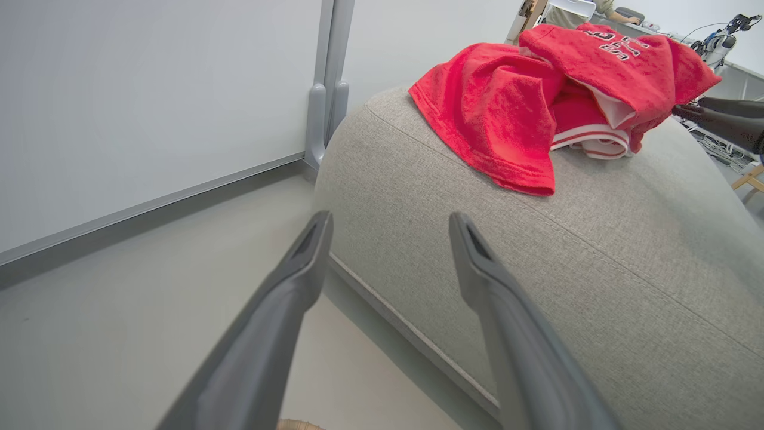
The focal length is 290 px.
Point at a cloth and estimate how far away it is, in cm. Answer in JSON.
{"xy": [492, 96], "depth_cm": 27.7}
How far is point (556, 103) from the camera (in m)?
0.301
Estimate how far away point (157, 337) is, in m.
0.385
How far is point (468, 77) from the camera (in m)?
0.307
